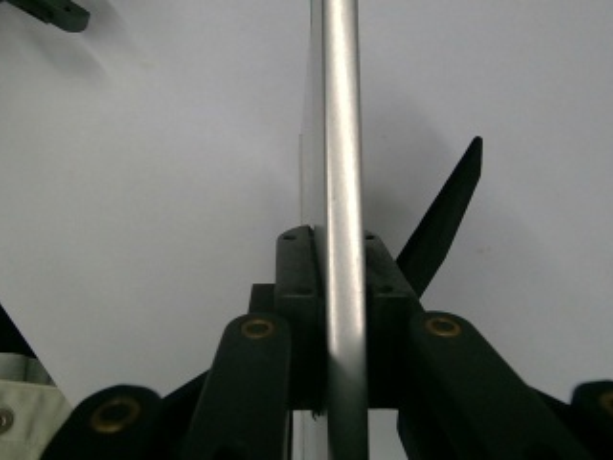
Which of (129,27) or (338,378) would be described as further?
(129,27)

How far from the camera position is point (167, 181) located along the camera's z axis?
26.1cm

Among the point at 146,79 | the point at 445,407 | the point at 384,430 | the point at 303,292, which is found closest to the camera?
the point at 445,407

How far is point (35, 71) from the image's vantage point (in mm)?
268

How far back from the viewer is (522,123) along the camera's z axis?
0.881ft

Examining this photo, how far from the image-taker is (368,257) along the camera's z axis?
0.303 feet

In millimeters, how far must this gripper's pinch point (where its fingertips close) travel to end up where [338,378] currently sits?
46

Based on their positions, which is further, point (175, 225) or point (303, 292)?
point (175, 225)

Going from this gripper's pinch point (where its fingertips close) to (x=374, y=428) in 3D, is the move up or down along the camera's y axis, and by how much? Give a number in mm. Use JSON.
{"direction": "down", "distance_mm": 109}

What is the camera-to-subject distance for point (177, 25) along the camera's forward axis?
0.898 ft

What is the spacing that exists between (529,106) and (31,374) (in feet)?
1.37

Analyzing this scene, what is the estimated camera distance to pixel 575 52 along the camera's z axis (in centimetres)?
27.5

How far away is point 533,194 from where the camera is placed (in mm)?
263

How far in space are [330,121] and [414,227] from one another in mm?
194

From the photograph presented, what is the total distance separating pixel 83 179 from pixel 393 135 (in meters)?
0.20

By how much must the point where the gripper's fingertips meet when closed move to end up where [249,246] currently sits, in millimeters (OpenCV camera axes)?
(-39, 4, 144)

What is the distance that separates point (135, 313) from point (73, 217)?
0.07 meters

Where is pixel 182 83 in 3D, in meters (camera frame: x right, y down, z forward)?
(-0.081, -0.096, 0.269)

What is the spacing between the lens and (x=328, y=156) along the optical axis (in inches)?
2.98

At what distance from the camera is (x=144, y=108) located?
0.27 meters

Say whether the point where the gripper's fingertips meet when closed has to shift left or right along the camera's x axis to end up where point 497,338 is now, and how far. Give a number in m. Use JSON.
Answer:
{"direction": "right", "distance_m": 0.109}

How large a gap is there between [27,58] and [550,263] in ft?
1.18

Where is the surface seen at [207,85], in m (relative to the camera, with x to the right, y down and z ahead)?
(-0.064, -0.094, 0.269)

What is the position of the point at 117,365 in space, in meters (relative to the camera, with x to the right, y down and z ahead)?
(-0.114, 0.082, 0.246)

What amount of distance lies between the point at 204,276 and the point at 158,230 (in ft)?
0.14

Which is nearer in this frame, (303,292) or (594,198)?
(303,292)

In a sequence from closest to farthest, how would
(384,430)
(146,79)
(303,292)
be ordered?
(303,292), (384,430), (146,79)
